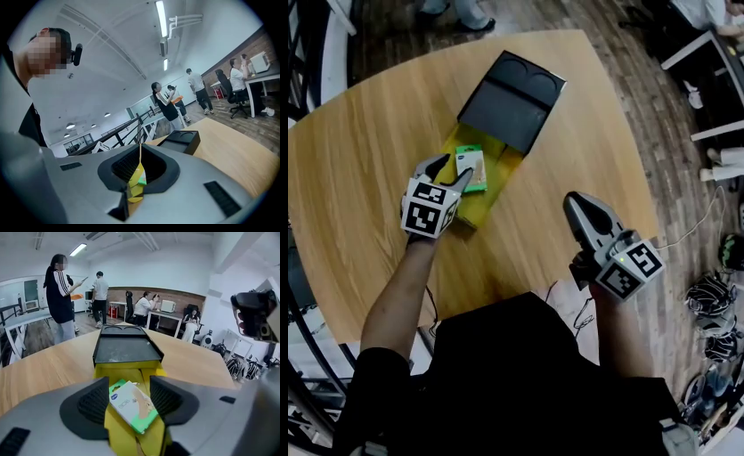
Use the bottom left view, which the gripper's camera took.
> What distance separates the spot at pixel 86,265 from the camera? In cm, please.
It's 279.5 cm away.
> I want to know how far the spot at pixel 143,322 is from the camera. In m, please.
Approximately 2.037 m.
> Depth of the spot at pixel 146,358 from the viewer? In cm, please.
Its depth is about 24.4 cm.
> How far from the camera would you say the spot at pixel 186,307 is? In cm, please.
That's 241.3 cm.
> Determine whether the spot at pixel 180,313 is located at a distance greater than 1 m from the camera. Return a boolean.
true
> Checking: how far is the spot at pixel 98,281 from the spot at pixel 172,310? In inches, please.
Straight line: 79.3 in.
